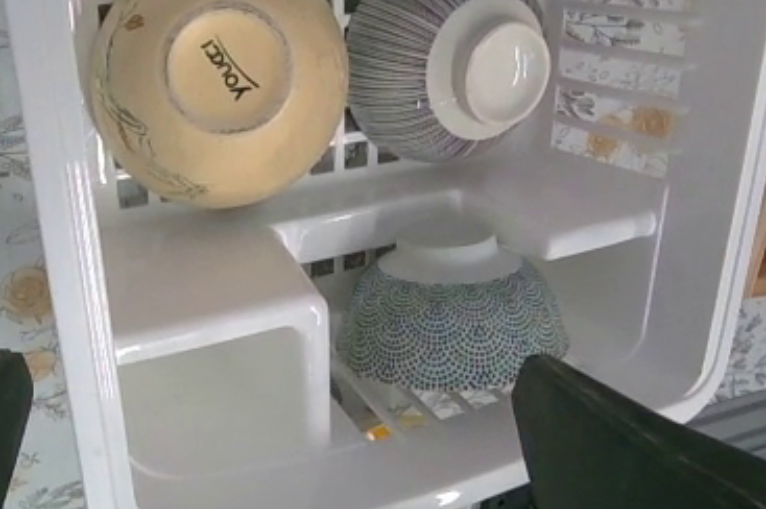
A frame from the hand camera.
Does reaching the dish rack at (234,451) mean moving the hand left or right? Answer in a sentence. The side of the gripper that the dish rack at (234,451) is on is the left.
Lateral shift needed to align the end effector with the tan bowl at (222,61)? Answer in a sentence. The side offset from the fingertips to the tan bowl at (222,61) works out to 2.1 cm left.
